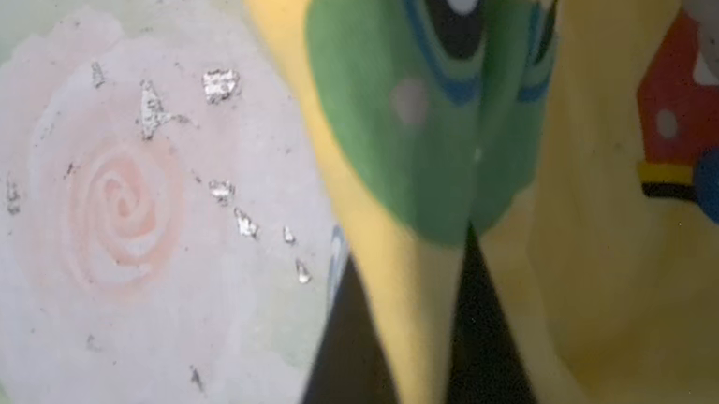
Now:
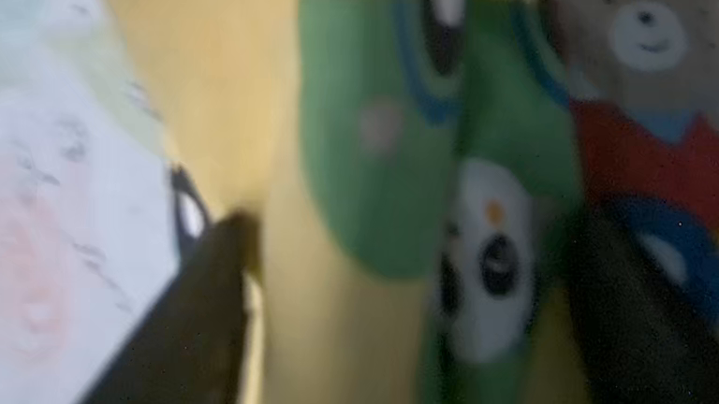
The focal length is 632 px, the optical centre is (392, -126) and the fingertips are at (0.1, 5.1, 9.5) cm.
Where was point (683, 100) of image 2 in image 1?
out of view
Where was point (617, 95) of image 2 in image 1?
out of view
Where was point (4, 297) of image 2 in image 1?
[88, 232]
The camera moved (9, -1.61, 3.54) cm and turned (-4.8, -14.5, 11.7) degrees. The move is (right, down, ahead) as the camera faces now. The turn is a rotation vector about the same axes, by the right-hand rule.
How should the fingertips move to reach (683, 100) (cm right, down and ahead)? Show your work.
Same point in image 1: out of view, so can't triangulate
Depth ≈ 8.8 cm
Right of the camera ≈ 4.1 cm
Down from the camera ≈ 2.9 cm
Offset = (right, down, depth) − fingertips = (4.1, 2.9, 8.8) − (0.1, 5.1, 9.5) = (4.0, -2.2, -0.7) cm
If I closed now, would that point be between the fingertips? no
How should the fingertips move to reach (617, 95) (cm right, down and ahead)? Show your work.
Same point in image 1: out of view, so can't triangulate
Depth ≈ 9.1 cm
Right of the camera ≈ 3.2 cm
Down from the camera ≈ 3.0 cm
Offset = (right, down, depth) − fingertips = (3.2, 3.0, 9.1) − (0.1, 5.1, 9.5) = (3.1, -2.1, -0.4) cm
If I closed now, would that point be between the fingertips? no
